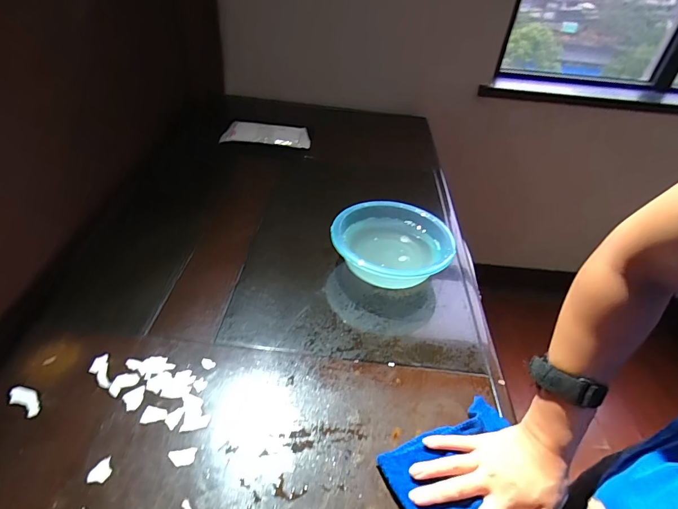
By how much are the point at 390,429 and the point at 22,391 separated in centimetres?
42.7

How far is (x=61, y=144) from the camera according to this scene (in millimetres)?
727

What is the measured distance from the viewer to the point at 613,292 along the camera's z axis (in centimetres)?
33.9

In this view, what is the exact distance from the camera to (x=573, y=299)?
1.203 ft

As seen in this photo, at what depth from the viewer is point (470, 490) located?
0.397 metres

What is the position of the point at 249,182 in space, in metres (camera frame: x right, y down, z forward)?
(-0.219, -0.175, 0.949)

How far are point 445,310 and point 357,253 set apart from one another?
0.545 feet

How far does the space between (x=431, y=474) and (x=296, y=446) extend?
0.485ft

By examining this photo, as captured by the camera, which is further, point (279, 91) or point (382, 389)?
point (279, 91)

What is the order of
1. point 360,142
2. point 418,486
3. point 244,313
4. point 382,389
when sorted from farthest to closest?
point 360,142
point 244,313
point 382,389
point 418,486

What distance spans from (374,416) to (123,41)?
90.2 centimetres

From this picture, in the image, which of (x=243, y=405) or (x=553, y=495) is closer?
(x=553, y=495)

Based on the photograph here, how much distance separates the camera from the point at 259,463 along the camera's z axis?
41.7 cm

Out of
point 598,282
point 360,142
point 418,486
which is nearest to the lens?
point 598,282

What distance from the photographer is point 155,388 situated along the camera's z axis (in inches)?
18.45

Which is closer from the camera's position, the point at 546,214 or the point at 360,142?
the point at 360,142

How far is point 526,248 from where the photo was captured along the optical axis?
5.441 ft

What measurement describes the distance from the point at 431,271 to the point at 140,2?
2.568 feet

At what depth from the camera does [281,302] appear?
598 mm

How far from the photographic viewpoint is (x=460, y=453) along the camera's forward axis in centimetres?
43.1

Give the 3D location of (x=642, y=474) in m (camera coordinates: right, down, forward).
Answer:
(0.266, 0.193, 0.342)

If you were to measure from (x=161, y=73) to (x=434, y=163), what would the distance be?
83.5cm

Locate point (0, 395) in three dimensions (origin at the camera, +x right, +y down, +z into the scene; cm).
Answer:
(-38.4, 15.9, 44.1)
